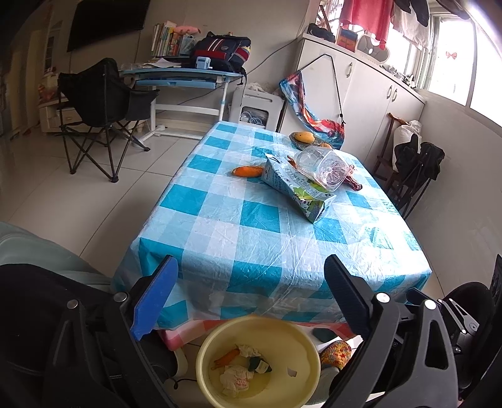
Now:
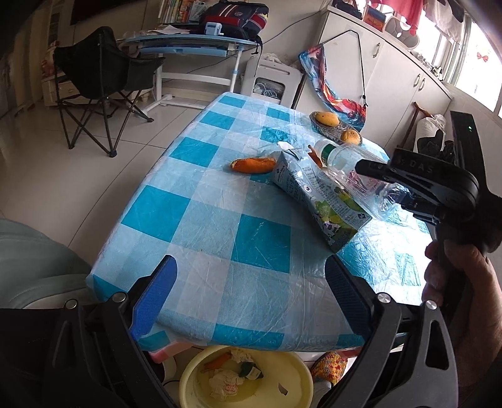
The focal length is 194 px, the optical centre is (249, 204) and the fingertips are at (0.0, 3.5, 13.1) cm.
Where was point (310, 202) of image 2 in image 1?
[289, 188]
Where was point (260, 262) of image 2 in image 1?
[260, 226]
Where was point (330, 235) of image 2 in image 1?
[306, 208]
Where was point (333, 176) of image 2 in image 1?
[306, 173]
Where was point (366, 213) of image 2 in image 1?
[331, 193]
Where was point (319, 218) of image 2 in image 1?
[297, 197]
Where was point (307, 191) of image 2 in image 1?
[287, 181]
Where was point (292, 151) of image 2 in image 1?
[275, 158]
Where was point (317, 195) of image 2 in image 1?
[294, 184]
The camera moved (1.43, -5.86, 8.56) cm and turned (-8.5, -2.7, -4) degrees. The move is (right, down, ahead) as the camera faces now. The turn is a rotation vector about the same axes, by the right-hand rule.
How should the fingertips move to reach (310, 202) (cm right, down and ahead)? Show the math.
Match in image 1: (289, 188)
Lens distortion: small
With the camera's turn undone = (289, 188) rotated by (8.5, 2.7, 4) degrees = (302, 161)
Shift in y = 161 - 202 = -41 px
Pixels from centre = 161 - 204 = -43 px
Depth = (focal length × move down - pixels from centre × move ahead) / shift = (194 × (-5.86) - (-43) × 8.56) / (-41) = (-1136.84 - (-368.08)) / (-41) = -768.76 / (-41) = 18.8 cm
Right of the camera = (x - centre x) × depth / focal length = (310 - 249) × 18.8 / 194 = 5.9 cm
Down from the camera = (y - centre y) × depth / focal length = (202 - 204) × 18.8 / 194 = -0.2 cm
Offset = (right, down, depth) - fingertips = (5.9, -0.2, 18.8) - (0.0, 3.5, 13.1) = (5.9, -3.7, 5.7) cm
Between the fingers? no
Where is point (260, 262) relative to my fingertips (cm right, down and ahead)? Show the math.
Match in image 1: (260, 226)
Lens distortion: small
With the camera's turn undone = (260, 226) rotated by (8.5, 2.7, 4) degrees = (269, 198)
Shift in y = 198 - 262 = -64 px
Pixels from centre = 198 - 204 = -6 px
Depth = (focal length × move down - pixels from centre × move ahead) / shift = (194 × (-5.86) - (-6) × 8.56) / (-64) = (-1136.84 - (-51.36)) / (-64) = -1085.48 / (-64) = 17.0 cm
Right of the camera ≈ 1.0 cm
Down from the camera ≈ 5.3 cm
Offset = (right, down, depth) - fingertips = (1.0, 5.3, 17.0) - (0.0, 3.5, 13.1) = (1.0, 1.8, 3.9) cm
Between the fingers? no
